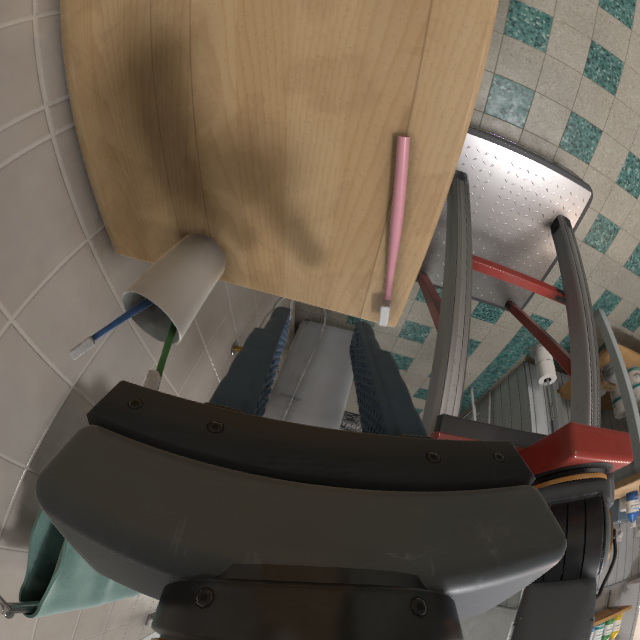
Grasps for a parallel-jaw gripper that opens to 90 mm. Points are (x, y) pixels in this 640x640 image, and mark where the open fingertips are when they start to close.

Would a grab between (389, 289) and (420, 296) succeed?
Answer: No

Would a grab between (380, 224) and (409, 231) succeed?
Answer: Yes

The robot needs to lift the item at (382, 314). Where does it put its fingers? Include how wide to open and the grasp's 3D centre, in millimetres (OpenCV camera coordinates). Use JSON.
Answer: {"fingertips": [[376, 238], [412, 243]], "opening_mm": 30, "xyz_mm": [60, -64, 226]}

